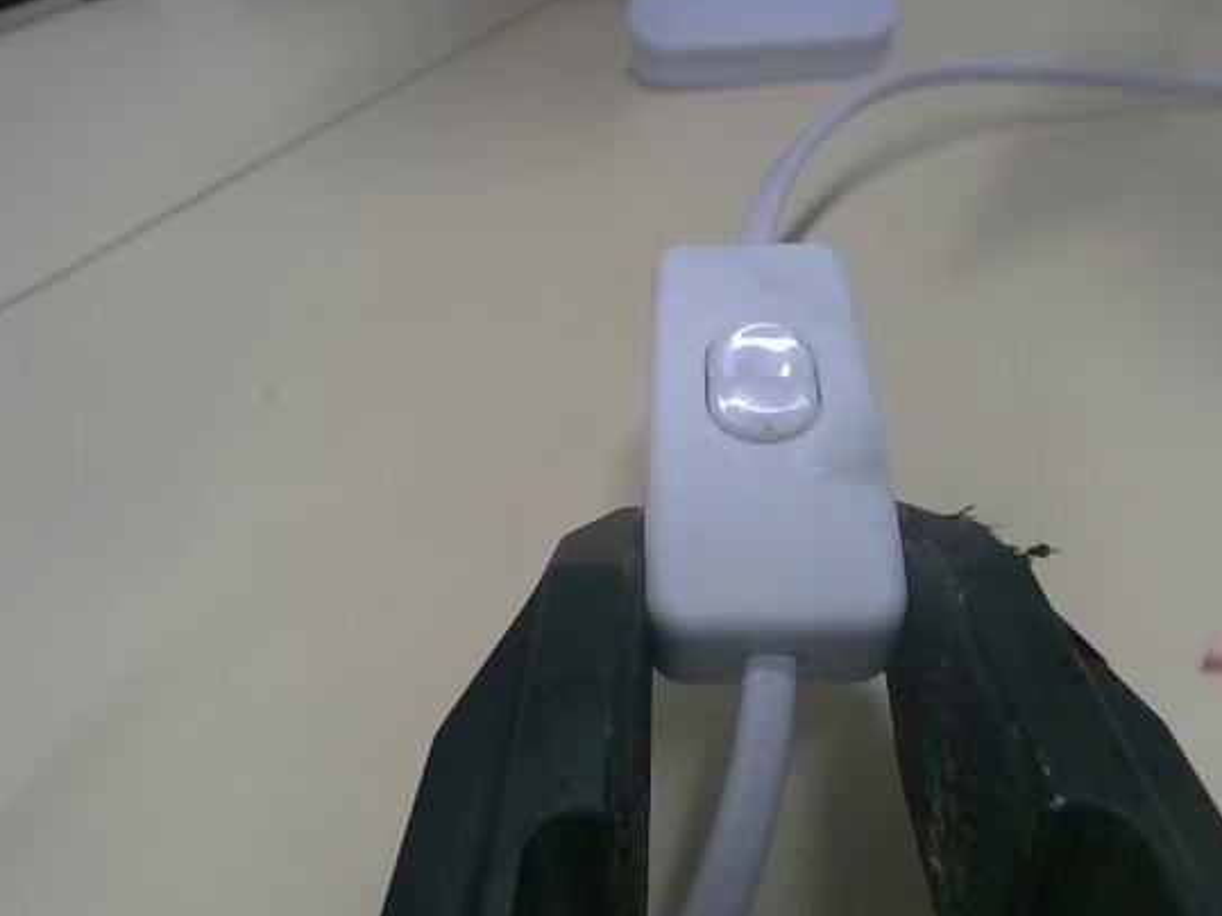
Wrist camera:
Looking at the picture, what's the actual width of the switch in m?
Answer: 0.023 metres.
